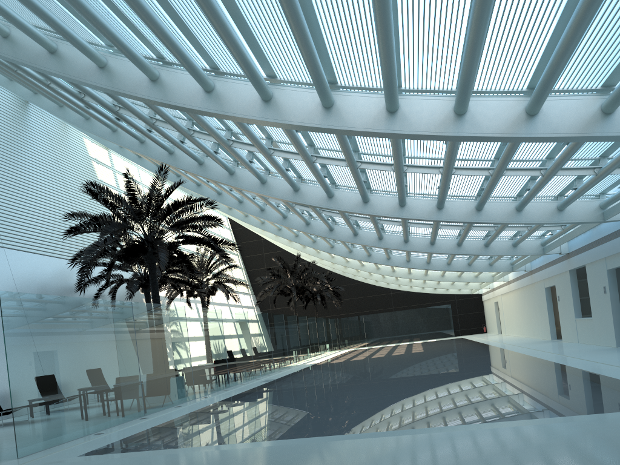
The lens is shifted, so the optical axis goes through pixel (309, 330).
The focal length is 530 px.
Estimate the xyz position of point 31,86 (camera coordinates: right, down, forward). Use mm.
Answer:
(-7553, -6606, 14300)

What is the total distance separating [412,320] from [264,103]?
35.9 meters

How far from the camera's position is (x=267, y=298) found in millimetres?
46453

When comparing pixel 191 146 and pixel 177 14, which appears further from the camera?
pixel 191 146

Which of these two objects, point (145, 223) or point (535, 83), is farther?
point (145, 223)

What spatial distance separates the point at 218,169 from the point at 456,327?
32435 mm

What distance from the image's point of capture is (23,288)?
60.6ft

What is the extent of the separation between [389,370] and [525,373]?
19.0 feet

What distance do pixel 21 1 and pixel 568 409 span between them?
29.4 feet

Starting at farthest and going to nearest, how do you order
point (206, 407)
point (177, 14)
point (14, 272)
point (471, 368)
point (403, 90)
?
point (14, 272)
point (471, 368)
point (206, 407)
point (403, 90)
point (177, 14)

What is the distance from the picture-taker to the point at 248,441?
299 inches

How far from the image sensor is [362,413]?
29.2 feet

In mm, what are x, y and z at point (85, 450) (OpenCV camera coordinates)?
(-3637, 1931, 8536)

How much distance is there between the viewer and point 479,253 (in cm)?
1915

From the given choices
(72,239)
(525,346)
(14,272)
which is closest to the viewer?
(14,272)

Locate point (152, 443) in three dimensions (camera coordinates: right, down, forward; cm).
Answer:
(-251, 180, 844)

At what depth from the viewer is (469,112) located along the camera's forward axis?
743 centimetres

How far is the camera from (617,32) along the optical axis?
22487mm

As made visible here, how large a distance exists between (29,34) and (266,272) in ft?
126

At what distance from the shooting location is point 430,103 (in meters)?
7.53

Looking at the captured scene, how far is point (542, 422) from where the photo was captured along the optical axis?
644 centimetres

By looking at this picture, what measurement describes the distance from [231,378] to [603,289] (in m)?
11.9

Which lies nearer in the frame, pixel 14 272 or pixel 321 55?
pixel 321 55
